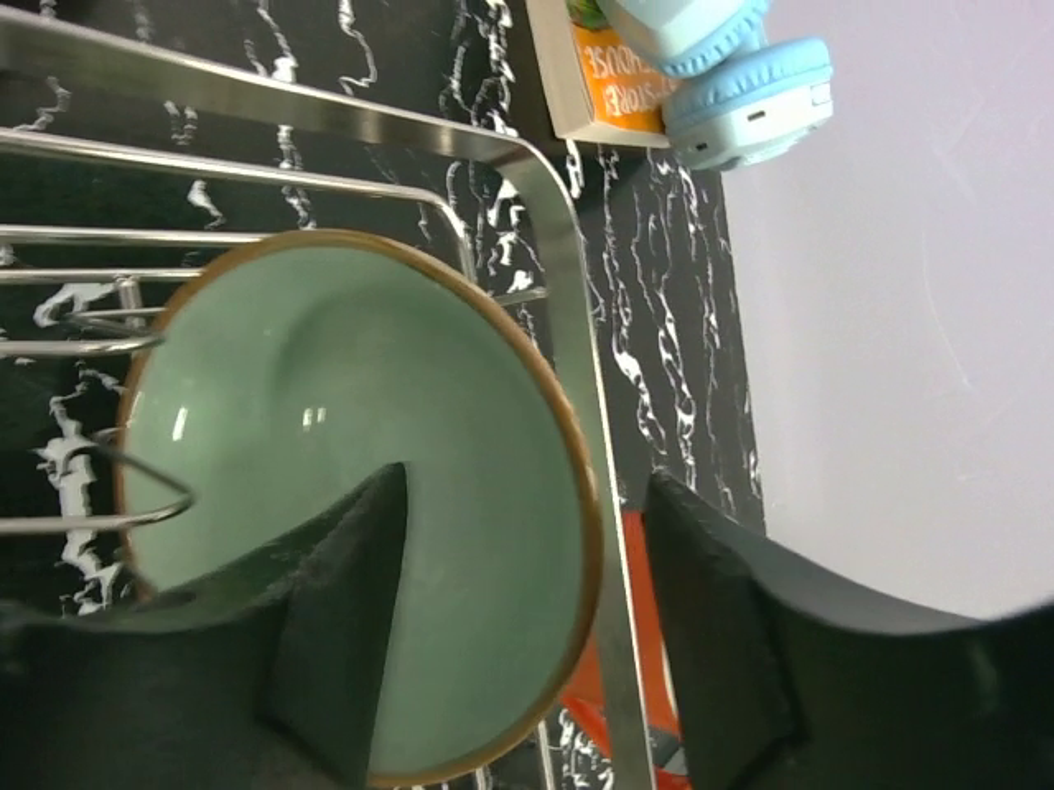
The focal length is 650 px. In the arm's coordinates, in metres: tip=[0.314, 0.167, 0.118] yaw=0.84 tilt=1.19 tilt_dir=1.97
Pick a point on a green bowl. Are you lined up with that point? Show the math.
Green bowl: at (379, 379)
Spot straight below the gripper: (294, 487)
Error right in the image ≈ -0.028 m, after correcting for the viewing angle (in raw pixels, the point is right of the landing spot)
Error up in the image ≈ 0.023 m
Image right, in the arm's axes = (cos(yaw), sin(yaw)) = (cos(0.84), sin(0.84)) = (0.667, 0.745)
Image up, in the arm's axes = (-sin(yaw), cos(yaw)) = (-0.745, 0.667)
Move = error right · image right + error up · image up = -0.028 · (0.667, 0.745) + 0.023 · (-0.745, 0.667) = (-0.036, -0.006) m
New position = tip + move = (0.314, 0.167) + (-0.036, -0.006) = (0.278, 0.161) m
Distance to move = √((-0.036)² + (-0.006)²) = 0.036 m
Lined up (within 0.02 m)? 0.036 ≥ 0.02, so no
